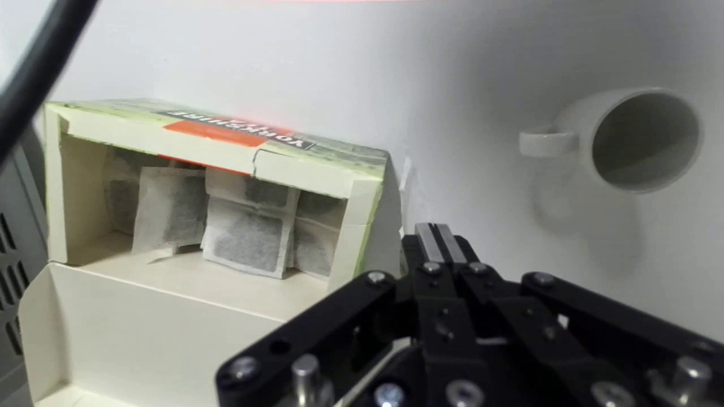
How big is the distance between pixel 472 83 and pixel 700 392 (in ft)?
1.02

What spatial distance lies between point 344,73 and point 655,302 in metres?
0.38

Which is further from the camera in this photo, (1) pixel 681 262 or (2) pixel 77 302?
(1) pixel 681 262

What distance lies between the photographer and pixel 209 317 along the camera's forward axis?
1.076 feet

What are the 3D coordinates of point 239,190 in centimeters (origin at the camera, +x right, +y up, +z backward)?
(-10.5, 1.3, -35.4)

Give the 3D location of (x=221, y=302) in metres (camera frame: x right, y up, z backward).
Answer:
(-0.111, -0.077, -0.328)

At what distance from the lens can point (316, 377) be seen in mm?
87

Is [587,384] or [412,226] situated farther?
[412,226]

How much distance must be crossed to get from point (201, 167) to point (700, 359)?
36.5cm

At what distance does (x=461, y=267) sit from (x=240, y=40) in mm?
322

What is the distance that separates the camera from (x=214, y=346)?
335mm

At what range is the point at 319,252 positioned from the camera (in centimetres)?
37.1

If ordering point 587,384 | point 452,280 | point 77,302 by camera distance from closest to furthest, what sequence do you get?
point 587,384 < point 452,280 < point 77,302

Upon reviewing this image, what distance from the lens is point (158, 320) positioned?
1.097 feet

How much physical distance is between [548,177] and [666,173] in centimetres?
10.7

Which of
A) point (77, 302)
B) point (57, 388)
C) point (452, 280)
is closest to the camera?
point (452, 280)

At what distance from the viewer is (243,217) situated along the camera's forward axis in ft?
1.19

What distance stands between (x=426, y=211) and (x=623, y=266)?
0.20m

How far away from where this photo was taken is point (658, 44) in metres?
0.34

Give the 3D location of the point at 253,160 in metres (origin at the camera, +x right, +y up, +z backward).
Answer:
(-0.073, 0.030, -0.278)

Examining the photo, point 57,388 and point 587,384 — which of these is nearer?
point 587,384

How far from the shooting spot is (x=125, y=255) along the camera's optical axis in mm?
367

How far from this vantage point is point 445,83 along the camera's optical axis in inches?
14.31
